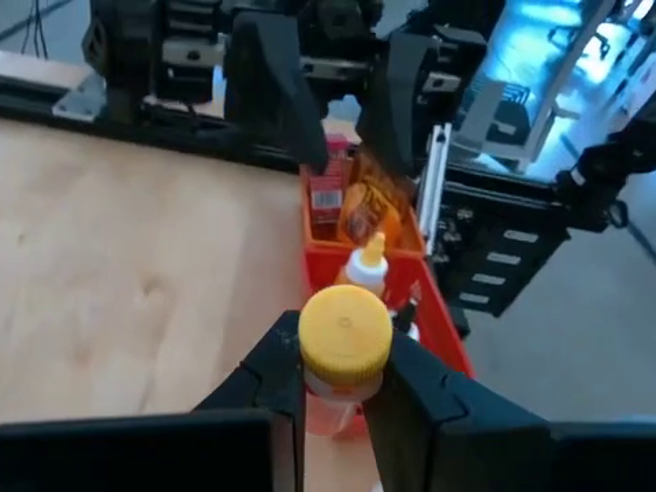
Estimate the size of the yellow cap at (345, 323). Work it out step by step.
Actual size ~ 1.9 cm
Opposite edges: (345, 284), (345, 384)
Apparent size = 384 - 284 = 100 px
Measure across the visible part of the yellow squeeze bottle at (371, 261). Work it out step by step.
Actual size ~ 2.7 cm
Opposite edges: (350, 255), (386, 266)
Apparent size = sqrt((386 - 350)**2 + (266 - 255)**2) = 38 px
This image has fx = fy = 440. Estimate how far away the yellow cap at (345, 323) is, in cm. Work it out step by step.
Distance = focal length * actual size / apparent size = 440 * 1.9 / 100 = 8.4 cm
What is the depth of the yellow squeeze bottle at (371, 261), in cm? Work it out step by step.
Distance = focal length * actual size / apparent size = 440 * 2.7 / 38 = 31.3 cm
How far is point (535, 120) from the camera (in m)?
1.707
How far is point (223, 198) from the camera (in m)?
0.499
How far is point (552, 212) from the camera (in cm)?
57.3
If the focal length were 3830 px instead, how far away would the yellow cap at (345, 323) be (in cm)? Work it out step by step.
Distance = focal length * actual size / apparent size = 3830 * 1.9 / 100 = 72.8 cm
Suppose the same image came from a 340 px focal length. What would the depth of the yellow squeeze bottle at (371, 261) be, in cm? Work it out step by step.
Distance = focal length * actual size / apparent size = 340 * 2.7 / 38 = 24.2 cm
